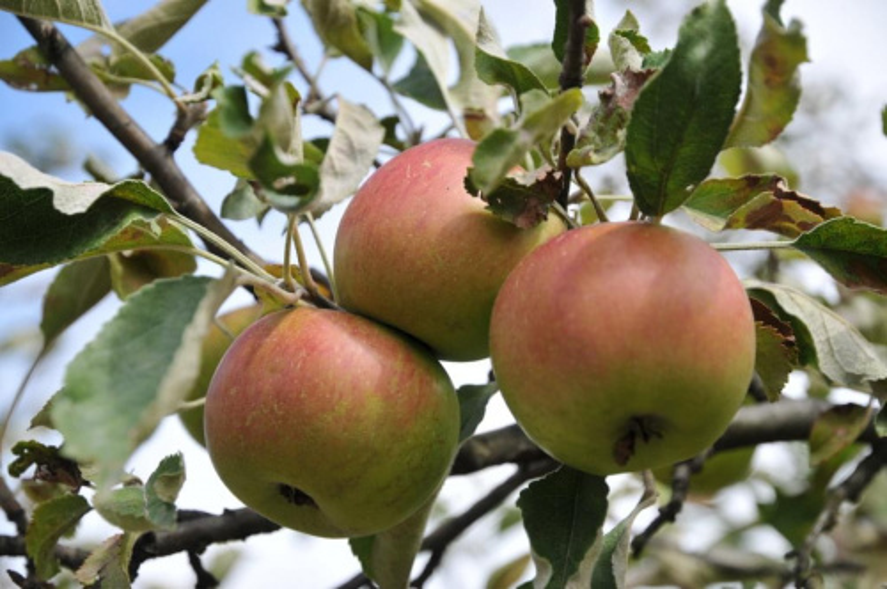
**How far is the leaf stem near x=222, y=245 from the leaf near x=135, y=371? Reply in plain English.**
The distance is about 106 millimetres.

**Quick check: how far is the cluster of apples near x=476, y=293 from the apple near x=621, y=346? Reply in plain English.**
Looks like 73 millimetres.

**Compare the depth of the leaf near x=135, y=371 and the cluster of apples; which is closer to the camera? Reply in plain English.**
The leaf sits closer.

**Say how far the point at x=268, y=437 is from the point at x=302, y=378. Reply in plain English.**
About 19 millimetres.

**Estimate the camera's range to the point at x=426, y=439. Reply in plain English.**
Estimated at 481 millimetres.

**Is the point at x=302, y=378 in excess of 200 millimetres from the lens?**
Yes.

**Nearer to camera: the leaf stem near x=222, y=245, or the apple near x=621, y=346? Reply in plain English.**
That would be the apple.

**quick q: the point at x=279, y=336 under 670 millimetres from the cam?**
Yes.

